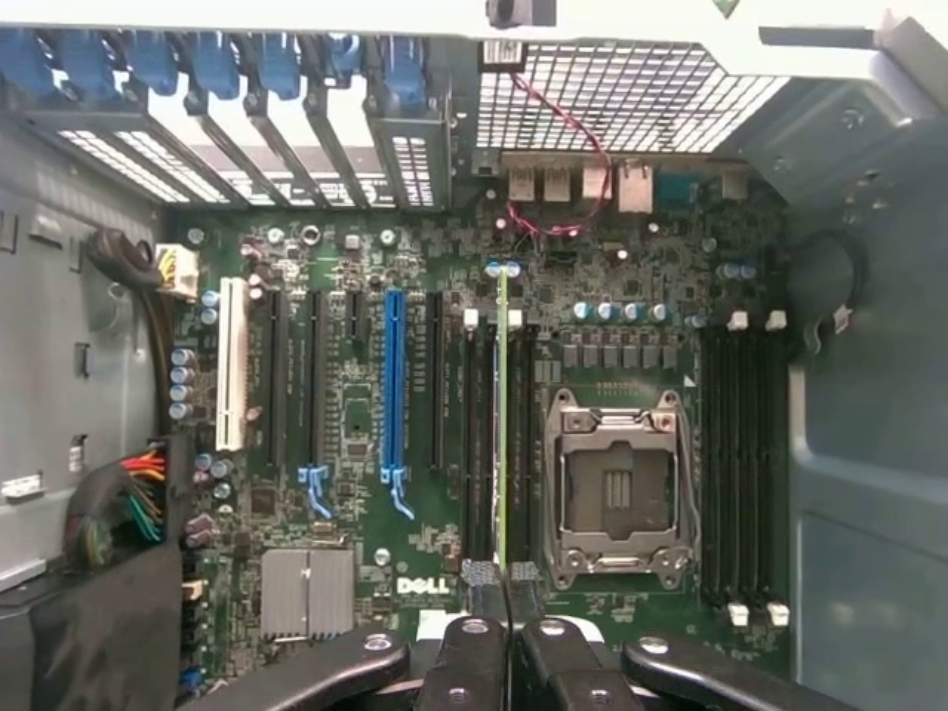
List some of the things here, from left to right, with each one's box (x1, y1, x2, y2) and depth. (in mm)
1. multicolored cable bundle: [65, 449, 166, 569], 251 mm
2. green computer motherboard: [173, 176, 790, 683], 300 mm
3. thin red wire: [507, 74, 612, 237], 203 mm

